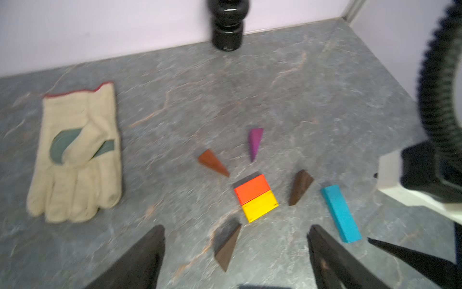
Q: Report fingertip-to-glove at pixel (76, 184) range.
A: 31.9 cm.
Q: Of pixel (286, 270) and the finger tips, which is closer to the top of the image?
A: The finger tips.
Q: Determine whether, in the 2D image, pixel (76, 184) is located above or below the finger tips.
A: Above.
